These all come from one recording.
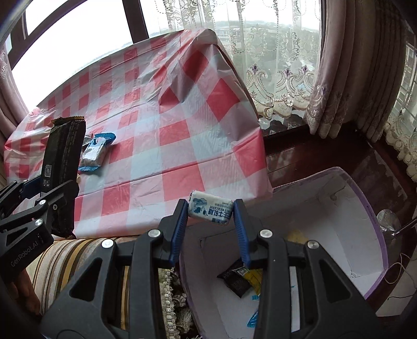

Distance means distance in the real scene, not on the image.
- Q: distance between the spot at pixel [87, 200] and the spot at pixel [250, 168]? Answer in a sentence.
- The estimated distance from the spot at pixel [250, 168] to the spot at pixel [87, 200] is 278 mm.
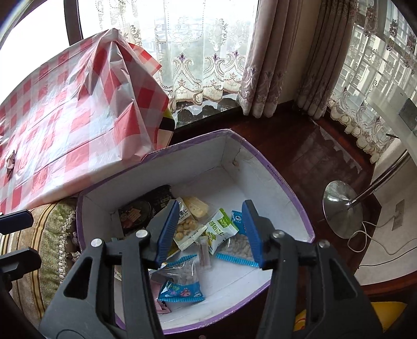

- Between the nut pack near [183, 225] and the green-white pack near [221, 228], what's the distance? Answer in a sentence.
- The vector from the nut pack near [183, 225] to the green-white pack near [221, 228] has a length of 67 mm.
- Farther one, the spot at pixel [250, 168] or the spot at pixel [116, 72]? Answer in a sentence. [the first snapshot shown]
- For the spot at pixel [250, 168] versus the spot at pixel [116, 72], the deeper object is the spot at pixel [116, 72].
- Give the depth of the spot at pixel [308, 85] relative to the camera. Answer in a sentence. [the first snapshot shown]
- Relative to the camera, the spot at pixel [308, 85] sits at a depth of 865 mm.
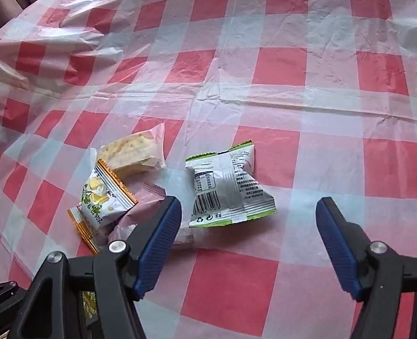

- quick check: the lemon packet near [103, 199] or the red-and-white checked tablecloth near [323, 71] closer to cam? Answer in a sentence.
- Between the lemon packet near [103, 199] and the red-and-white checked tablecloth near [323, 71], the lens is nearest to the lemon packet.
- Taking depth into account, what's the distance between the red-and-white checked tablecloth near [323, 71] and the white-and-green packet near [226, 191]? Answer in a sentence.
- The real-world distance between the red-and-white checked tablecloth near [323, 71] and the white-and-green packet near [226, 191] is approximately 161 mm.
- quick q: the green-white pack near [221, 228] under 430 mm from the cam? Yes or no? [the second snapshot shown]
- yes
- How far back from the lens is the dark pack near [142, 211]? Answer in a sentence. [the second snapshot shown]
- The range from the camera to the dark pack near [142, 211] is 278 mm.
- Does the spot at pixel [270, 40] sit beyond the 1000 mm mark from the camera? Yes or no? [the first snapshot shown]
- no
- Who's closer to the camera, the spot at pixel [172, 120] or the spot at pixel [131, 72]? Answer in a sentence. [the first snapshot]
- Of the spot at pixel [172, 120] and the spot at pixel [131, 72], the shallower in depth is the spot at pixel [172, 120].
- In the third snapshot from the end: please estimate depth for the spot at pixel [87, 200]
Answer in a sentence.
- The estimated depth of the spot at pixel [87, 200] from the camera is 216 mm.
